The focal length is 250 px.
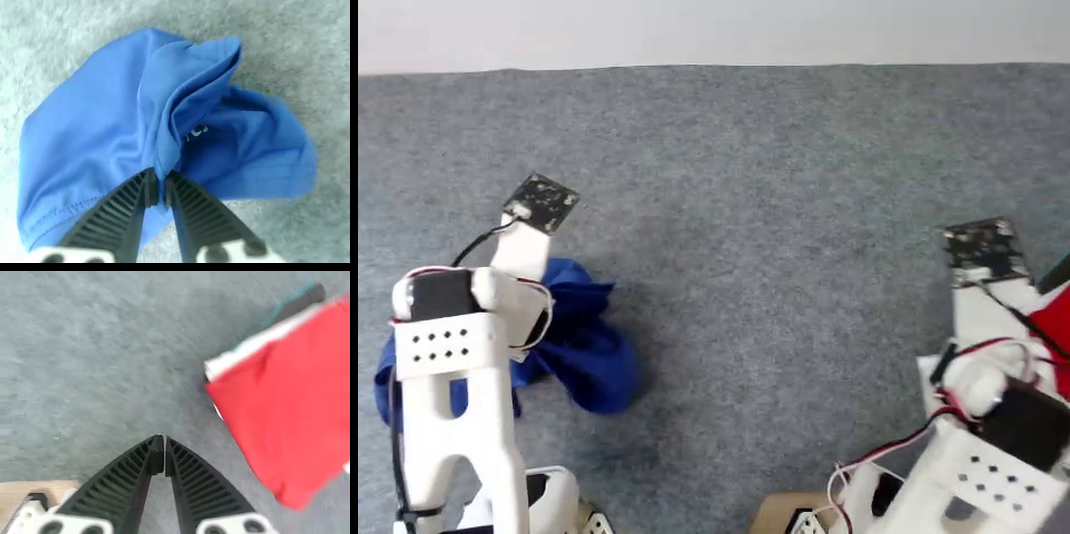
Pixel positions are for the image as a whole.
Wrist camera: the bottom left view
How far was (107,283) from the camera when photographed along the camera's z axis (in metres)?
0.243

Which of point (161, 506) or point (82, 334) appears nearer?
point (82, 334)

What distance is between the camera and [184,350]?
10.54 inches

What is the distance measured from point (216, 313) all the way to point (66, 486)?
0.239m

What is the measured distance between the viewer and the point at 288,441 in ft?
0.764

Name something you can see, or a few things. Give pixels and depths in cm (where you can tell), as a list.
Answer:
- white band [251, 346]
- red shirt [284, 408]: 23.0 cm

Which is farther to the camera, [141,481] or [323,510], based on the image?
[323,510]

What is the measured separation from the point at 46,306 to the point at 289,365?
0.232 meters

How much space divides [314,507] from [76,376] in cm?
33.5

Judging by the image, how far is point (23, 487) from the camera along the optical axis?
9.28 inches

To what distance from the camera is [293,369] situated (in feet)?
0.748

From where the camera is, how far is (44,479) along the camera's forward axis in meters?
0.238

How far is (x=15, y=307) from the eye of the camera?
0.223 m

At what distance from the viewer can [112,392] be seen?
9.81 inches

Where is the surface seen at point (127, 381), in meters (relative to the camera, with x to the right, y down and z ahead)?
(-0.054, -0.022, 0.253)

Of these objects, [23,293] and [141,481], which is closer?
[141,481]

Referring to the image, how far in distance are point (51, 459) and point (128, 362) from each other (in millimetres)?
120

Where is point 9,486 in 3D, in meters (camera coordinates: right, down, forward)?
(-0.160, 0.079, 0.231)
